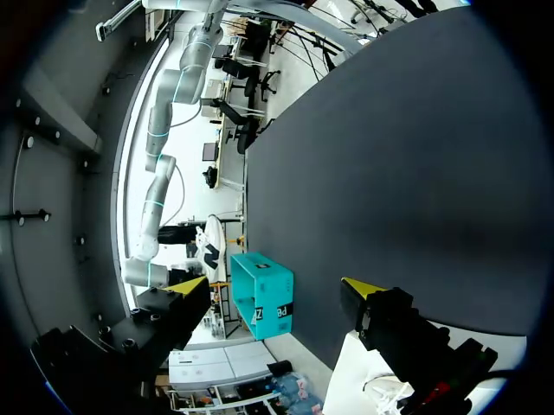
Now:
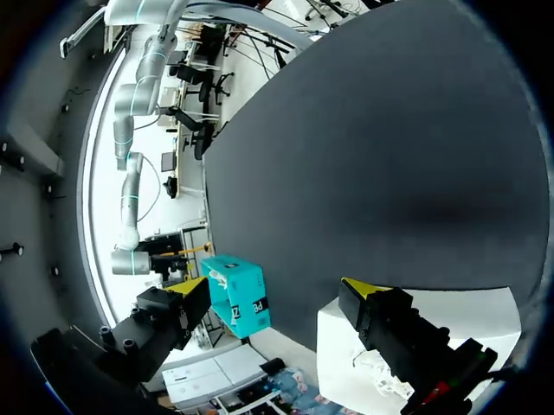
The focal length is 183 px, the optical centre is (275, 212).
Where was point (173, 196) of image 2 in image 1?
[212, 186]
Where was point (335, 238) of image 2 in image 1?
[374, 256]
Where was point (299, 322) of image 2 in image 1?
[319, 332]
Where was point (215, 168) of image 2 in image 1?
[256, 165]
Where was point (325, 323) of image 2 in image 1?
[349, 346]
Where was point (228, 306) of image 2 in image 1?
[252, 305]
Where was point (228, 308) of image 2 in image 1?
[252, 307]
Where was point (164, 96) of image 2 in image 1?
[208, 87]
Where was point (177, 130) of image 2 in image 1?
[221, 123]
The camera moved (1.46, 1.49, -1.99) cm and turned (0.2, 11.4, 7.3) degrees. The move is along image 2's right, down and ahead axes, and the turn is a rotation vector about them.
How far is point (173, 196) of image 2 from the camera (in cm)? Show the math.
Same point in image 1: (212, 186)
Lens distortion: too large to triangulate
Depth: about 277.0 cm
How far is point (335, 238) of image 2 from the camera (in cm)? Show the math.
Same point in image 1: (374, 256)
Lens distortion: too large to triangulate
Depth: about 41.5 cm
